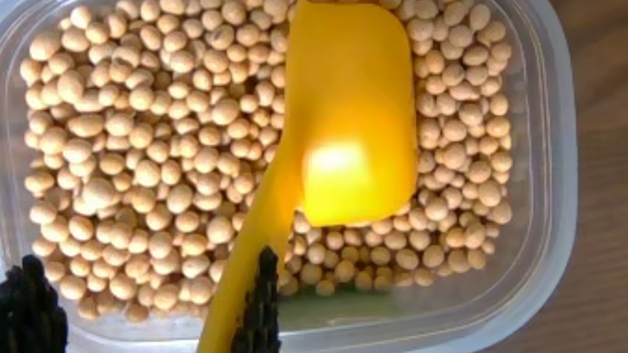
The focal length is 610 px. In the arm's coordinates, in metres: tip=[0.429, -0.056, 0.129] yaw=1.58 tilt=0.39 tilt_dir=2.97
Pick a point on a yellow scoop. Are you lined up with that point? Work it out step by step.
Yellow scoop: at (342, 166)
Going straight down, the gripper lands at: (326, 215)
Offset right in the picture ≈ 0.003 m
Offset up in the picture ≈ 0.014 m
Picture right, in the arm's axes = (cos(yaw), sin(yaw)) = (cos(1.58), sin(1.58)) = (-0.009, 1.000)
Picture up, in the arm's axes = (-sin(yaw), cos(yaw)) = (-1.000, -0.009)
Move = offset right × picture right + offset up × picture up = 0.003 × (-0.009, 1.000) + 0.014 × (-1.000, -0.009) = (-0.014, 0.003) m
Target = tip + move = (0.429, -0.056) + (-0.014, 0.003) = (0.415, -0.053) m
Distance to move = √((-0.014)² + 0.003²) = 0.014 m
Lined up (within 0.02 m)? 0.014 < 0.02, so yes
